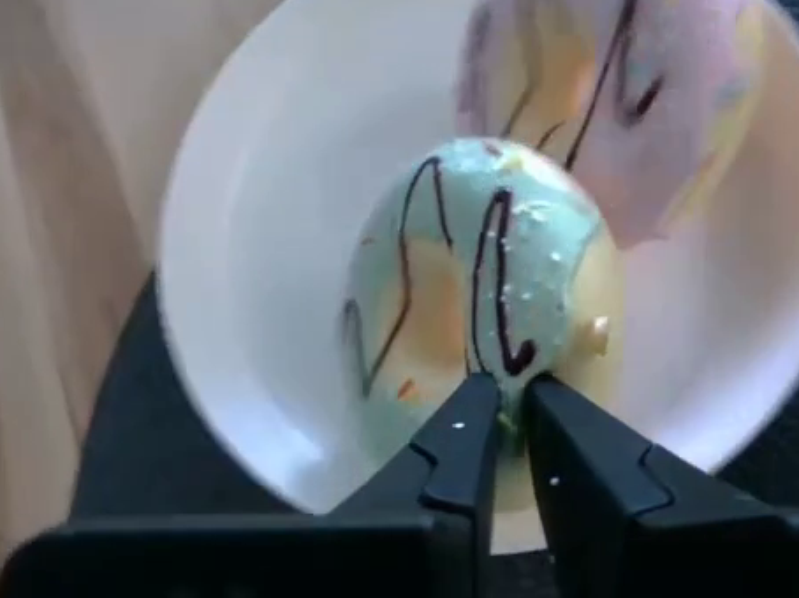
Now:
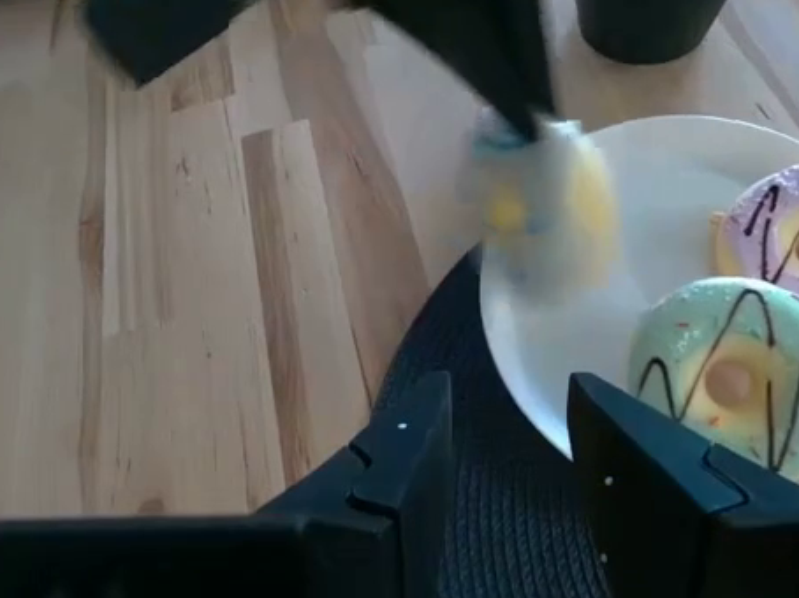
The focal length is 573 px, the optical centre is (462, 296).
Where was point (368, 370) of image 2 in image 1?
[76, 410]
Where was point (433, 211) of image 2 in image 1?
[149, 163]
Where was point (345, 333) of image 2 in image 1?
[48, 363]
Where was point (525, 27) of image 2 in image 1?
moved
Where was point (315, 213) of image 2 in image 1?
[7, 201]
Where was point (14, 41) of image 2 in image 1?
out of view
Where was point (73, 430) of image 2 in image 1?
out of view
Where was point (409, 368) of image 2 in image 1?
[123, 398]
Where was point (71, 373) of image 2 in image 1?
out of view
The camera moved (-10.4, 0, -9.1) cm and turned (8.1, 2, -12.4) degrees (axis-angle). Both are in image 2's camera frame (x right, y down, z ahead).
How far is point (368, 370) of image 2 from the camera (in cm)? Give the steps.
Match in image 1: (76, 410)
Lens distortion: small
With the camera's turn undone = (76, 410) rotated by (-8.1, -2, 12.4) degrees = (9, 406)
Disparity in x = 9 - 368 = -359 px
Pixels from centre = 9 - 462 = -453 px
Depth = (focal length * move right - pixels from centre * move ahead) / disparity = (573 * (-10.4) - (-453) * (-9.1)) / (-359) = (-5959.2 - 4122.3) / (-359) = -10081.5 / (-359) = 28.1 cm
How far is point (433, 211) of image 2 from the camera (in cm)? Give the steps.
Match in image 1: (149, 163)
Lens distortion: small
With the camera's turn undone = (149, 163) rotated by (-8.1, -2, 12.4) degrees = (160, 179)
Disparity in x = 160 - 433 = -273 px
Pixels from centre = 160 - 462 = -302 px
Depth = (focal length * move right - pixels from centre * move ahead) / disparity = (573 * (-10.4) - (-302) * (-9.1)) / (-273) = (-5959.2 - 2748.2) / (-273) = -8707.4 / (-273) = 31.9 cm
